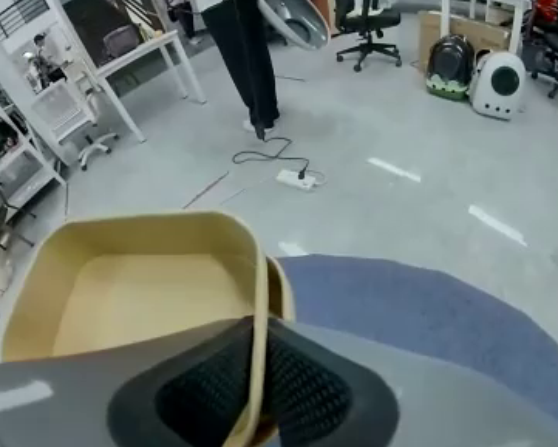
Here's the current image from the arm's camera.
Operator: what's the real distance the spot at (67, 172) to the spot at (458, 152)
Robot: 3.54 m.
Operator: Which is at a greater distance from the camera, the spot at (458, 152) or the spot at (452, 285)?
Robot: The spot at (458, 152).
Operator: Am I right that the spot at (345, 88) is closer to the camera than the spot at (93, 56), or not? Write 1 for yes and 0 for no.
Robot: 1
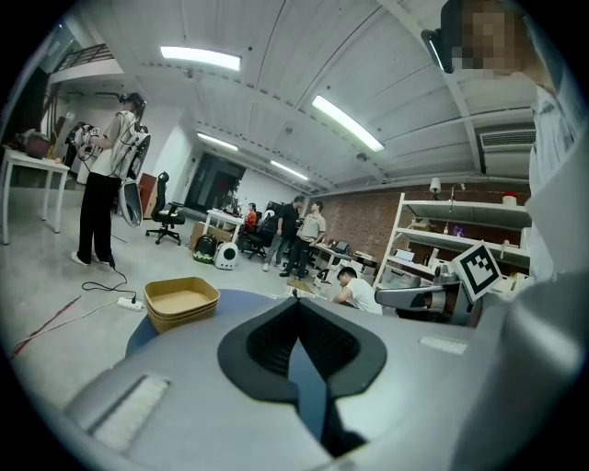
Operator: what's the real distance the spot at (305, 109) to the spot at (334, 175)
Robot: 2.32 m.
Operator: Which is at a greater distance from the camera, the spot at (305, 109) or the spot at (294, 120)?
Robot: The spot at (294, 120).
Operator: Am I right that the spot at (346, 121) is closer to the camera than the spot at (239, 145), or not? Write 1 for yes and 0 for no.
Robot: 1
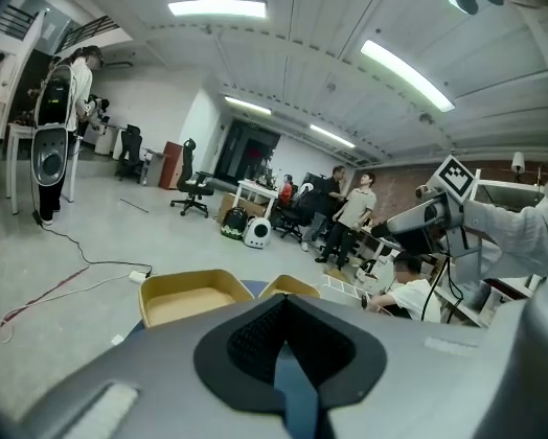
Operator: what's the real distance the spot at (225, 132) to the spot at (241, 207)
Robot: 3.83 m.
Operator: Which is at a greater distance from the camera, the spot at (345, 280) or the spot at (225, 132)?
Robot: The spot at (225, 132).
Operator: Am I right that the spot at (241, 207) is closer to the camera than the spot at (329, 289), or not? Write 1 for yes and 0 for no.
Robot: 0
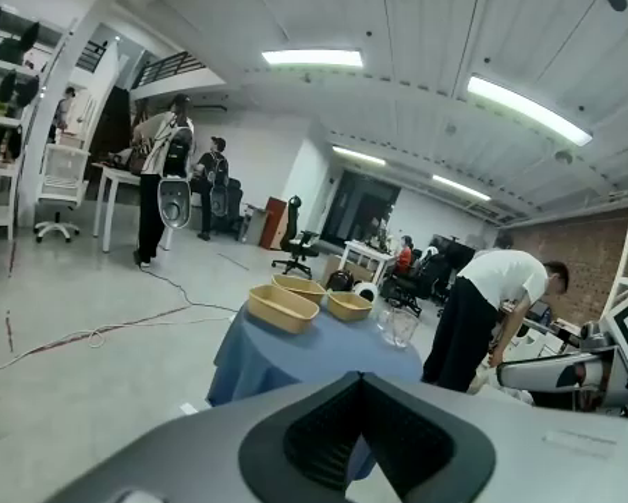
Operator: what's the real distance the spot at (325, 344) to the spot at (319, 82)
Robot: 3.31 m.
Operator: Which is at a greater distance from the camera, the spot at (430, 220) or the spot at (319, 82)?
Robot: The spot at (430, 220).
Operator: Am I right that the spot at (336, 279) is closer to the camera than the spot at (325, 344), or not? Write 1 for yes and 0 for no.
Robot: 0
